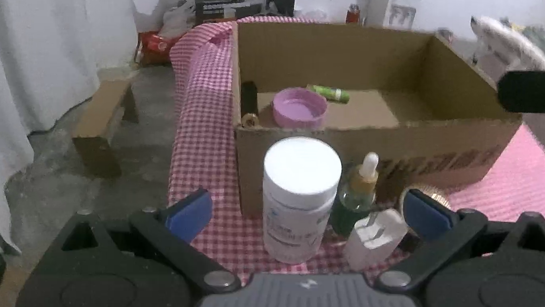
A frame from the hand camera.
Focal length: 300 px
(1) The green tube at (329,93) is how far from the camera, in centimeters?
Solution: approximately 41.8 centimeters
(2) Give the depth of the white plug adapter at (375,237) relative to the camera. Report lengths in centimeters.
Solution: approximately 21.6 centimeters
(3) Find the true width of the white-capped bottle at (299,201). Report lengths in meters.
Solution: approximately 0.048 meters
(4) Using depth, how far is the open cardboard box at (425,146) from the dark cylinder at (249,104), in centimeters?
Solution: approximately 22.2 centimeters
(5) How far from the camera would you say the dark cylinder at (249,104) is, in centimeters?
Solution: approximately 37.6 centimeters
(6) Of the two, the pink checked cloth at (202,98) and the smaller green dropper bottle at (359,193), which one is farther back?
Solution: the pink checked cloth
